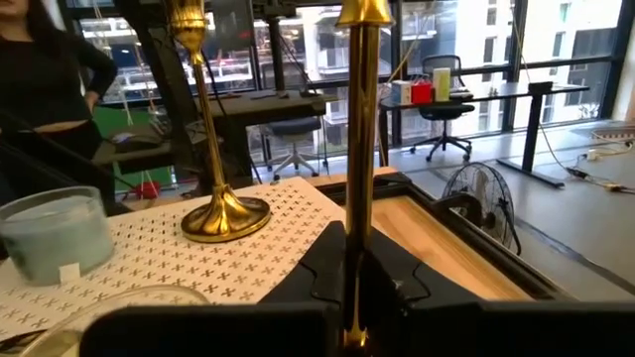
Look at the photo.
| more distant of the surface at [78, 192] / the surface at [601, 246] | The surface at [601, 246] |
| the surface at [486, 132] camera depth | 4.09 m |
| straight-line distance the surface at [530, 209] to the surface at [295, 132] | 2.23 m |
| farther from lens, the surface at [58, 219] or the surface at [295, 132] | The surface at [295, 132] |
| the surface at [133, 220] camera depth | 0.26 m |
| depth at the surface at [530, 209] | 2.35 m |
